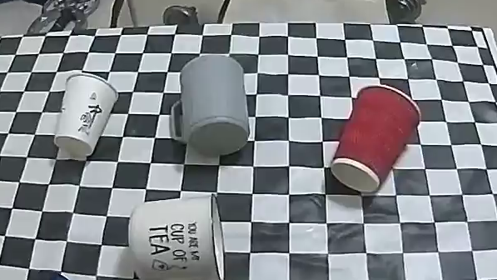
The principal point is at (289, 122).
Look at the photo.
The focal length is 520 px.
Question: quick one: x, y, z of the grey mug from the camera in mm? axes x forward, y right, z down.
Answer: (606, -93, -13)

Question: What translation vector, in mm, points from the camera to the red paper cup? Axes: x forward, y right, z down.
Answer: (617, 112, -4)

